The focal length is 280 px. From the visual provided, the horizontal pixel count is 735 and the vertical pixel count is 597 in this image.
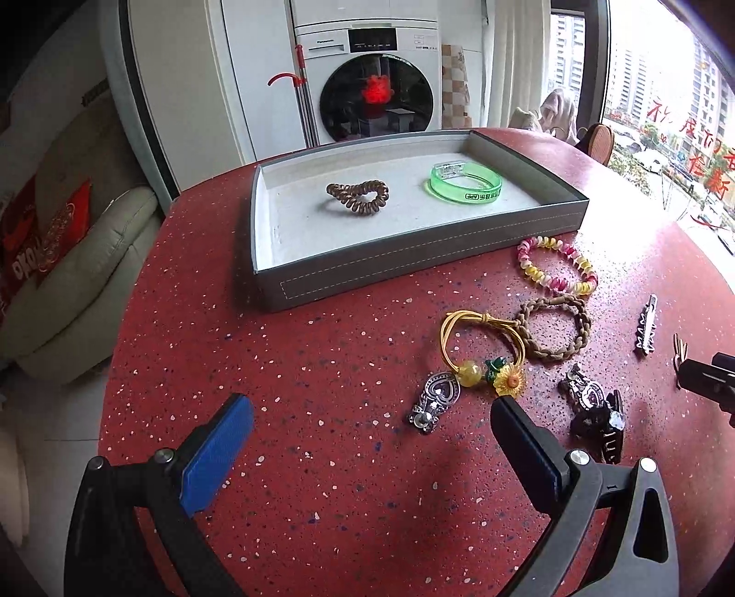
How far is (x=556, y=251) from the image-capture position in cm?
20.2

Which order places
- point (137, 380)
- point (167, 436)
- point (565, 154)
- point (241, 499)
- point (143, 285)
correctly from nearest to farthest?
1. point (241, 499)
2. point (167, 436)
3. point (137, 380)
4. point (143, 285)
5. point (565, 154)

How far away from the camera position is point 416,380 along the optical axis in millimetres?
145

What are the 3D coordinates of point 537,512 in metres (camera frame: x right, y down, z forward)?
(0.079, 0.095, 0.092)

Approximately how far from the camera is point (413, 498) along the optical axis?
10.7 centimetres

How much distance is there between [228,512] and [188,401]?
7.5 centimetres

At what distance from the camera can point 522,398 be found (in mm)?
131

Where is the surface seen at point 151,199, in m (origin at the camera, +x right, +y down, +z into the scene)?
(-0.779, -0.409, 0.721)

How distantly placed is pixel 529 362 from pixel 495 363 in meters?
0.03

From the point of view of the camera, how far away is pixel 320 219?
9.66 inches

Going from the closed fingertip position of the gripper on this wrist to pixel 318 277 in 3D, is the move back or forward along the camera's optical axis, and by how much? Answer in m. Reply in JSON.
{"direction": "forward", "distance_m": 0.041}

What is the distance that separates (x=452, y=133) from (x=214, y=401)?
0.40 meters

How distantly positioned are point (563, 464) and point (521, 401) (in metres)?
0.07

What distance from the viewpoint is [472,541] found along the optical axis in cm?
9.0

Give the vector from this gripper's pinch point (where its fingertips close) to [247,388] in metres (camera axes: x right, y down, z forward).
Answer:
(-0.071, 0.009, 0.019)

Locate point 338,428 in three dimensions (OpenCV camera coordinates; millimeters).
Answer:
(-16, 57, 133)

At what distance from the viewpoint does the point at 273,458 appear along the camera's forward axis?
124 mm

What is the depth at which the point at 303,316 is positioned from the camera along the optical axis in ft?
0.59

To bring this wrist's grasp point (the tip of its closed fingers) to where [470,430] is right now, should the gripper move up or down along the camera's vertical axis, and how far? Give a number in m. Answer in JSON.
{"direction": "down", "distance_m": 0.022}

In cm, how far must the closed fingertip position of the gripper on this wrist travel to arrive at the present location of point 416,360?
3.5

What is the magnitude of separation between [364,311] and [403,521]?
123mm

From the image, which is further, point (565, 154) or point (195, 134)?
point (195, 134)

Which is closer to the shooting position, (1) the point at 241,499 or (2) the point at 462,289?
(1) the point at 241,499

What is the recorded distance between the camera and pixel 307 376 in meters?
0.15

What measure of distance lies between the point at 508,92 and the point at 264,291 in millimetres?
1333

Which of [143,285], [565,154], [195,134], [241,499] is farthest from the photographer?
[195,134]

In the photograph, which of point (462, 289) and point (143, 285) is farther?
point (143, 285)
